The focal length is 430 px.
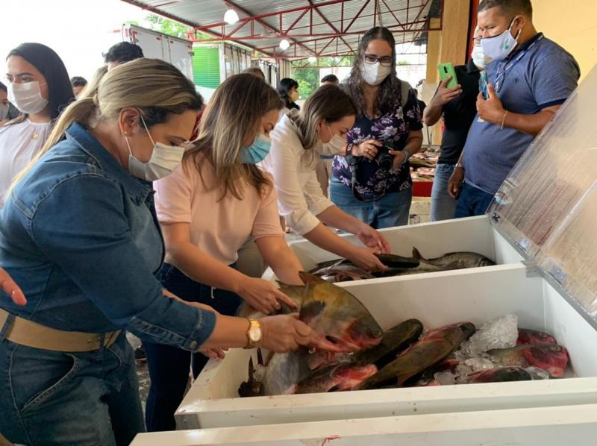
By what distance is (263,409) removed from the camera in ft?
3.14

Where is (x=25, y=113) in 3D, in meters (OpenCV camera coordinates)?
(-1.39, -0.56, 2.22)

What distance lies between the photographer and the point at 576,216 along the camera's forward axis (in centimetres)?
148

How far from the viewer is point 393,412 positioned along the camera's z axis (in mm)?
931

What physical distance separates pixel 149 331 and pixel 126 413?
541 mm

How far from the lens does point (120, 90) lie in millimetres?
1036

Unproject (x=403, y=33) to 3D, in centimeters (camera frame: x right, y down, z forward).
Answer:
(415, -752, 1720)

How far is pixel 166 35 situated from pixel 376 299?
23.1ft

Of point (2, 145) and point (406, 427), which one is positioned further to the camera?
point (2, 145)

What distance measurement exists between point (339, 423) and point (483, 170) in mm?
1903

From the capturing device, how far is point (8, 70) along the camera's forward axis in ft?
6.96

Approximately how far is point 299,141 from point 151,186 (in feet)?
3.31

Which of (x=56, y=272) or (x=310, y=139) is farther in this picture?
(x=310, y=139)

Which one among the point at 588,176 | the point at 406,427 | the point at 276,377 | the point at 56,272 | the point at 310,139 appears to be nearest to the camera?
the point at 406,427

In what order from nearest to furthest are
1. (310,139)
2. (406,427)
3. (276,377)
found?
(406,427) < (276,377) < (310,139)

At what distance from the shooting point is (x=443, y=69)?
2.85 meters

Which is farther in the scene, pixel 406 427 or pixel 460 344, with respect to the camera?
pixel 460 344

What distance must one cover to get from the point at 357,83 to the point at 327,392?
84.6 inches

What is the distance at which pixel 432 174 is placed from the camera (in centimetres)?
430

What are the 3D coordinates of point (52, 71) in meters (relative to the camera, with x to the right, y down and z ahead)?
(-1.23, -0.76, 2.18)

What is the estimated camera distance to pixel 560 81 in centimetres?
200

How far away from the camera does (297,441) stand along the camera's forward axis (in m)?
0.84

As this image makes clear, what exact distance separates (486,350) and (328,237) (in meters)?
0.87
